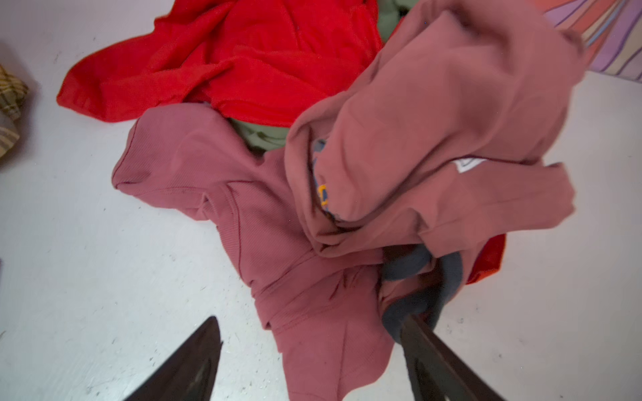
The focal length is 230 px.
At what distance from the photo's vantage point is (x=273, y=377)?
19.6 centimetres

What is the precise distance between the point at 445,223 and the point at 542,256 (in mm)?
184

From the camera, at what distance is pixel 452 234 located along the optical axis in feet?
0.507

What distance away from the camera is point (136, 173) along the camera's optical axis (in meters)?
0.230

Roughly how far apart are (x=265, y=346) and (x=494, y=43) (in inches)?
10.04

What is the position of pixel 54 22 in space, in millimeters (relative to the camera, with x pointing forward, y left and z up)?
(323, 369, 240)

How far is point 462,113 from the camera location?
0.399 feet

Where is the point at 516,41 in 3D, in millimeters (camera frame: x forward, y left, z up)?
(105, -97, 69)

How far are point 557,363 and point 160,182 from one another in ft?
1.344

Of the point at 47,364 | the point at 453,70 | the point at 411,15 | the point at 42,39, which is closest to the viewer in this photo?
the point at 453,70

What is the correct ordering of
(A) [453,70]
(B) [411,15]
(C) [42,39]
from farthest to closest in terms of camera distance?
(C) [42,39]
(B) [411,15]
(A) [453,70]

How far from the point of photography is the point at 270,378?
19.5 cm

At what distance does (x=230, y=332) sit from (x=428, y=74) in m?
0.239

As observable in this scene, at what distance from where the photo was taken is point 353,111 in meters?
0.130

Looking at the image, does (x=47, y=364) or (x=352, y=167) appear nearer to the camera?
(x=352, y=167)

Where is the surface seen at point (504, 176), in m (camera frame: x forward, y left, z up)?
(0.135, -0.117, 0.013)

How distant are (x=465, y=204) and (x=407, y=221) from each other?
3.7 centimetres

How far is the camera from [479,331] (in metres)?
0.212

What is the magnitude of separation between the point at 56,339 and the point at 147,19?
39.0 centimetres

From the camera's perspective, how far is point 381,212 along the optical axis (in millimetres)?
152

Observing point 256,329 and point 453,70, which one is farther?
point 256,329

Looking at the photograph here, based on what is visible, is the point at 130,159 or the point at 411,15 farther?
the point at 130,159

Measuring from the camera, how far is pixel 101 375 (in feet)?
0.636
